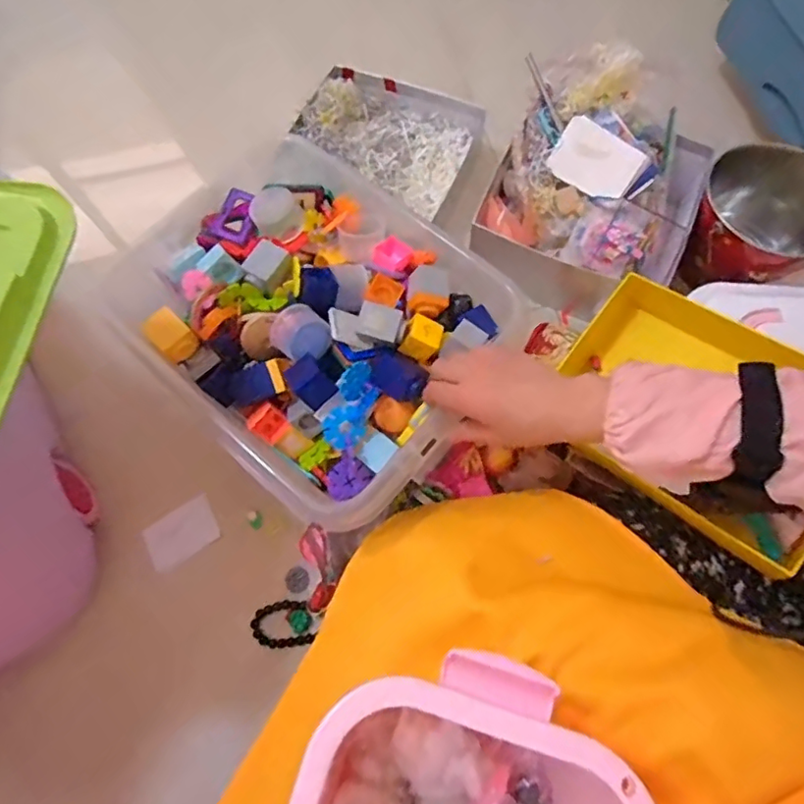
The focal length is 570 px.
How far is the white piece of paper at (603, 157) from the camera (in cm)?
66.7
